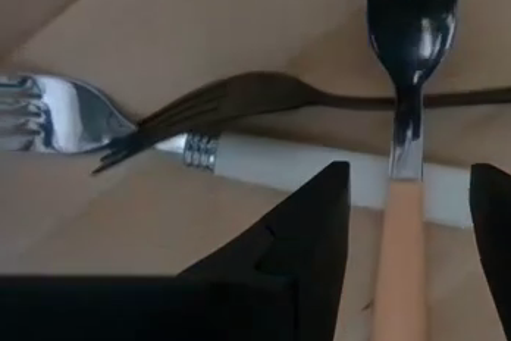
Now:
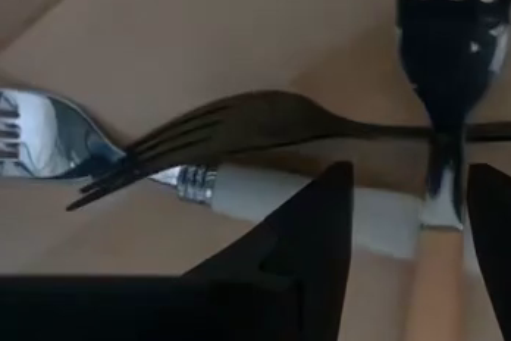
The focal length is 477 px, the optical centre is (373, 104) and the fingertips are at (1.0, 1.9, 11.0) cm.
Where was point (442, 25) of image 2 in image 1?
[403, 16]
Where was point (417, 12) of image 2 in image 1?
[381, 6]
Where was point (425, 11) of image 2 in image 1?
[387, 4]
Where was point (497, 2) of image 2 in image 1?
out of view
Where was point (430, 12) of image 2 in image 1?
[392, 5]
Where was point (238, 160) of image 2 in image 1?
[236, 129]
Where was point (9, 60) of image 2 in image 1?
[33, 49]
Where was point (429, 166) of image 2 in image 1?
[395, 129]
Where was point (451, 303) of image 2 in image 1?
[418, 254]
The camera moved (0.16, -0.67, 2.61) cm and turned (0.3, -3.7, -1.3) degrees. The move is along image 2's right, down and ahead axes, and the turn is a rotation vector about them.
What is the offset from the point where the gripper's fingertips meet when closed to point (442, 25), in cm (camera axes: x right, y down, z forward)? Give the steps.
Same point in image 1: (403, 16)
Lens distortion: small
Without the rotation = (403, 16) rotated by (-0.3, 3.7, 1.3) degrees = (436, 19)
Shift in x = 436 - 442 = -6 px, too small to triangulate
Depth ≈ 10.1 cm
Right of the camera = (x - centre x) · depth / focal length = (442 - 373) · 10.1 / 477 = 1.5 cm
Down from the camera = (y - centre y) · depth / focal length = (25 - 104) · 10.1 / 477 = -1.7 cm
From the fingertips = (right, down, depth) - fingertips = (1.5, -1.7, 10.1) - (1.0, 1.9, 11.0) = (0.5, -3.6, -0.9) cm
Between the fingers? no
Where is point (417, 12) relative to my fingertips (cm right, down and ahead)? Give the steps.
Same point in image 1: (381, 6)
Lens distortion: small
Without the rotation = (381, 6) rotated by (-0.3, 3.7, 1.3) degrees = (414, 9)
Shift in x = 414 - 417 = -3 px, too small to triangulate
Depth ≈ 10.1 cm
Right of the camera = (x - centre x) · depth / focal length = (417 - 373) · 10.1 / 477 = 0.9 cm
Down from the camera = (y - centre y) · depth / focal length = (12 - 104) · 10.1 / 477 = -1.9 cm
From the fingertips = (right, down, depth) - fingertips = (0.9, -1.9, 10.1) - (1.0, 1.9, 11.0) = (-0.1, -3.8, -0.9) cm
Between the fingers? no
